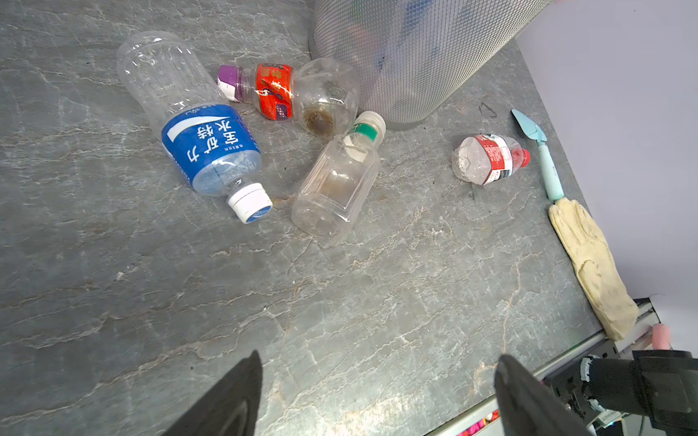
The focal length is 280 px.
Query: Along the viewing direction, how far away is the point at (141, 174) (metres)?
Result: 0.262 metres
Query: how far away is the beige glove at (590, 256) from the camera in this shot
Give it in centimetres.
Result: 48.2 centimetres
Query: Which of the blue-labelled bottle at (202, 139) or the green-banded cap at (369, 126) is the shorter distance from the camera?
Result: The blue-labelled bottle
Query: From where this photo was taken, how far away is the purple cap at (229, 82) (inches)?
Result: 11.5 inches
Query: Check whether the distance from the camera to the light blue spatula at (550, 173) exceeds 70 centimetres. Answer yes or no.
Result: No
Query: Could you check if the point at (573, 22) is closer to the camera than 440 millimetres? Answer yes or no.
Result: No
